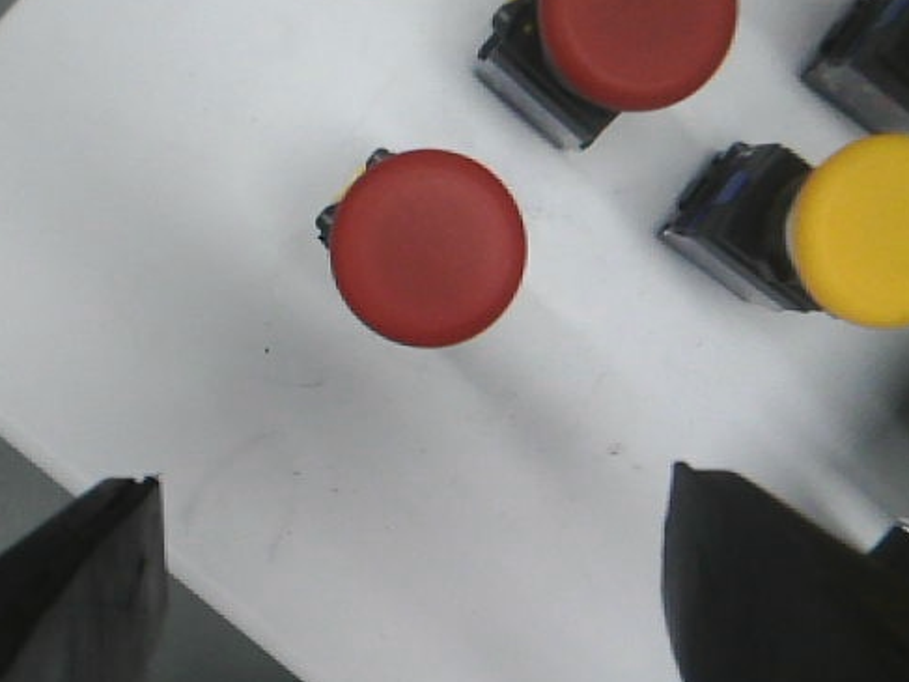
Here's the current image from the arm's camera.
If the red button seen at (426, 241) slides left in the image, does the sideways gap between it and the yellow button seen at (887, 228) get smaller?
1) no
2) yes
1

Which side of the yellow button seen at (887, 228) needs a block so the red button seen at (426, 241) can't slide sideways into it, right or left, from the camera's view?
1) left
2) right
1

